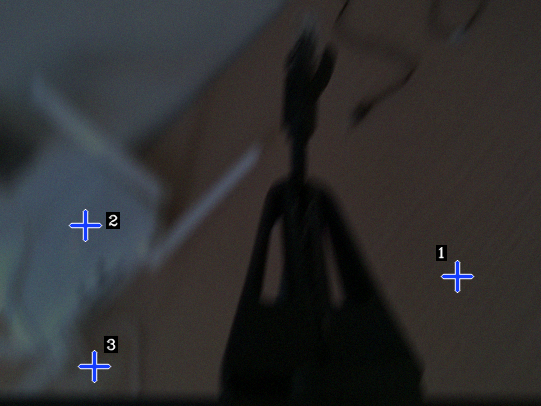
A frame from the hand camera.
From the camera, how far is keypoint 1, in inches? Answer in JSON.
{"estimate_in": 12.6}
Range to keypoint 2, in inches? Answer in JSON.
{"estimate_in": 15.4}
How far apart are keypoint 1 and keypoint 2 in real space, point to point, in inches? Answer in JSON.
{"estimate_in": 14.7}
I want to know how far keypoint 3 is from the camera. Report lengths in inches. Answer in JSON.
{"estimate_in": 14.8}
